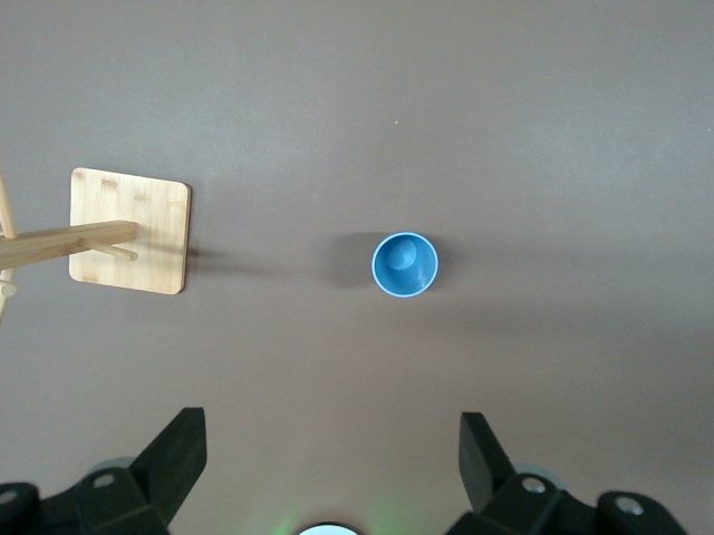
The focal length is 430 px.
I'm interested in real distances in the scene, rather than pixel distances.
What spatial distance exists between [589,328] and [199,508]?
68.0 centimetres

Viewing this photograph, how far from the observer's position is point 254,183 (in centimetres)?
60.4

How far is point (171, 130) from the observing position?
23.24 inches

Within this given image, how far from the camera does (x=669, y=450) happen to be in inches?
26.83

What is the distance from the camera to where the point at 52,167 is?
0.599 meters

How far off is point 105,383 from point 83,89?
42.6 centimetres

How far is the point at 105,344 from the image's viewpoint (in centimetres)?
64.6

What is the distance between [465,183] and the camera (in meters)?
0.605

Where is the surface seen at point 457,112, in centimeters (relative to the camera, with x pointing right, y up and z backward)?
(13.3, 21.9, -58.7)

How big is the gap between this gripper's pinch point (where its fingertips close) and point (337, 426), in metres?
0.539

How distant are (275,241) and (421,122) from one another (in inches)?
10.34

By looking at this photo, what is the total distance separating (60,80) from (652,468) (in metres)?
1.049

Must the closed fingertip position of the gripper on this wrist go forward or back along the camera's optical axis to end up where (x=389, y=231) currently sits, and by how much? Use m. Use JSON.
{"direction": "forward", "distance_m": 0.453}

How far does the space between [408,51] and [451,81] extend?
0.227 feet

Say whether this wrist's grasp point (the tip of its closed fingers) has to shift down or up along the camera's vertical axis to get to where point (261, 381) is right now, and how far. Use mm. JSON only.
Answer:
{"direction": "down", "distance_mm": 105}

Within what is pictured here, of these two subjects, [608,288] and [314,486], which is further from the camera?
[314,486]

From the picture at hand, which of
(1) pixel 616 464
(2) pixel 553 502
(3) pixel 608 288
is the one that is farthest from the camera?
(1) pixel 616 464

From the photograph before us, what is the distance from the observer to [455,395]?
2.174 feet

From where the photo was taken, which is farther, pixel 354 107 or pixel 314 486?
pixel 314 486

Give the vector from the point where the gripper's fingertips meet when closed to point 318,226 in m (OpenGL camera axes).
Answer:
(-0.049, 0.127, -0.451)

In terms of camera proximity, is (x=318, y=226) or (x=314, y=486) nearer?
(x=318, y=226)

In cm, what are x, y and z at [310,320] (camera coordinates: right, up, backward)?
(-7.4, -7.1, -64.1)

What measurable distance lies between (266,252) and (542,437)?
0.515 m

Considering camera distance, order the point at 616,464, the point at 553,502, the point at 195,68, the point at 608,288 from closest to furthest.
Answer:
the point at 553,502
the point at 195,68
the point at 608,288
the point at 616,464

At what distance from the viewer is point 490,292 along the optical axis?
0.634 metres

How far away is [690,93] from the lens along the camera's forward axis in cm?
58.4

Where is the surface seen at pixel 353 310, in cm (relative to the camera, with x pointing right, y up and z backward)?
(-1.1, -5.6, -63.8)
